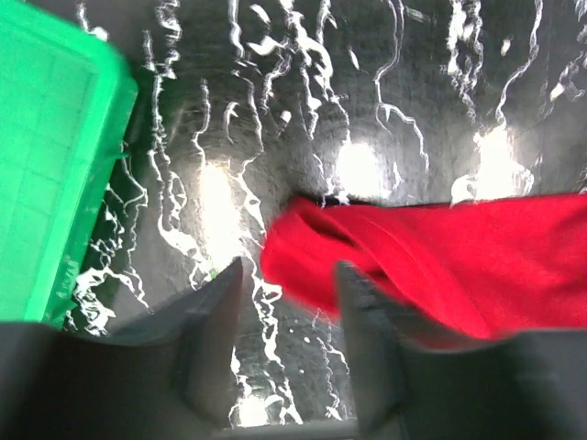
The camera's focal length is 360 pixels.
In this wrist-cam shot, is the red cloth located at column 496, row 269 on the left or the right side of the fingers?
Right.
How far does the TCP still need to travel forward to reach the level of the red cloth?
~7.1 cm.
